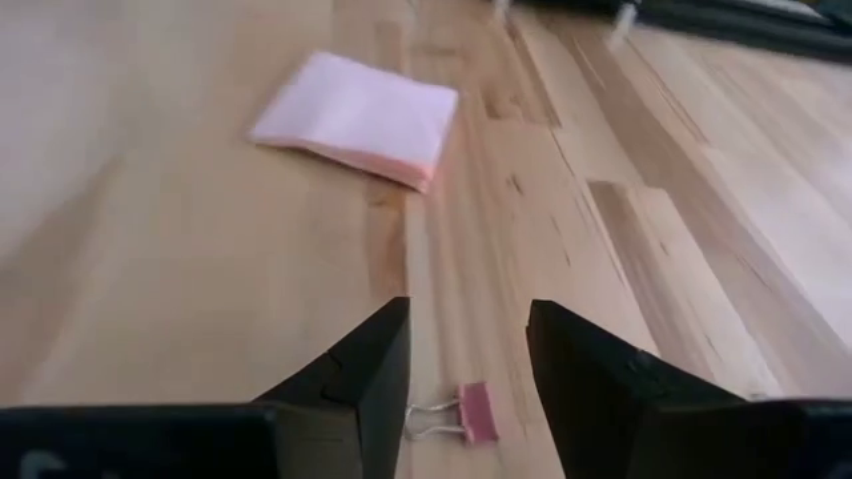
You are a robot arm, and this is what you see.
Is the small pink binder clip within a radius of 2.2 in around the gripper fingertips?
Answer:
Yes
